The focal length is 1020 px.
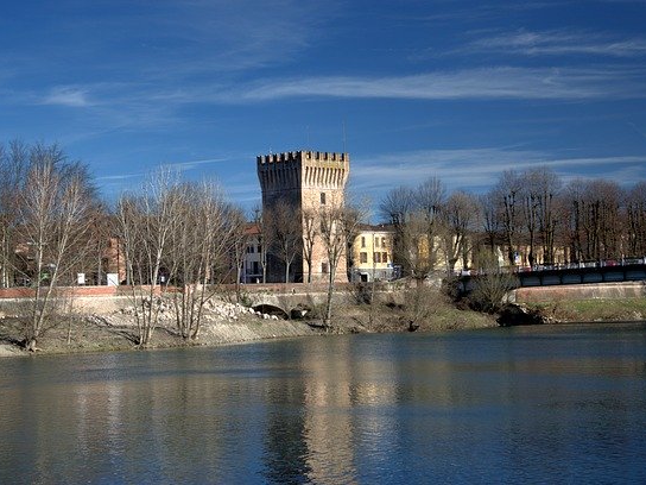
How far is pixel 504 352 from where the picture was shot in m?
68.4

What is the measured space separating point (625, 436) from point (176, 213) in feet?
169

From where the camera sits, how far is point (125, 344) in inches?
2934

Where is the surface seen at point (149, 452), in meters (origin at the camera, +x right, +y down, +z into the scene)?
(-5.43, 6.55, 31.82)

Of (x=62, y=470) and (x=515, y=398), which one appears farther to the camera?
(x=515, y=398)

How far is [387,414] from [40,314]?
37102mm

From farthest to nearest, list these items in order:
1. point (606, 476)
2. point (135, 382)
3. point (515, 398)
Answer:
point (135, 382), point (515, 398), point (606, 476)

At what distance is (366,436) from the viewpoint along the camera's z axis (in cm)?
3366

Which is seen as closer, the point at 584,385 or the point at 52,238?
the point at 584,385

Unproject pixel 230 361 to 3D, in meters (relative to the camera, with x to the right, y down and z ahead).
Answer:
(-5.68, 7.36, 62.89)

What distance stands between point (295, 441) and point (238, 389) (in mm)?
14503

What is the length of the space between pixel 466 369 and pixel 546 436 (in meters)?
23.2

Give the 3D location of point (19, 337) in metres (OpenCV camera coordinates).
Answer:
(-20.92, 6.51, 70.24)

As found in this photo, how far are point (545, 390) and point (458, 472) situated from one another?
18036 millimetres

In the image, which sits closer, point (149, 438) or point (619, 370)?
point (149, 438)

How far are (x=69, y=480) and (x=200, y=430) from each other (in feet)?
26.2

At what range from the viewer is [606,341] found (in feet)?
252

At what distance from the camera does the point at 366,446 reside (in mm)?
31974

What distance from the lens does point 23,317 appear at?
74.5 meters

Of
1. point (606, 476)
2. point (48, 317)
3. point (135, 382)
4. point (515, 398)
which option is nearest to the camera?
point (606, 476)

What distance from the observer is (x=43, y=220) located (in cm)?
6787

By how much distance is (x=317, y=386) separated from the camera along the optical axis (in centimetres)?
4809

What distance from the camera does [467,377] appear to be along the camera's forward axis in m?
51.4
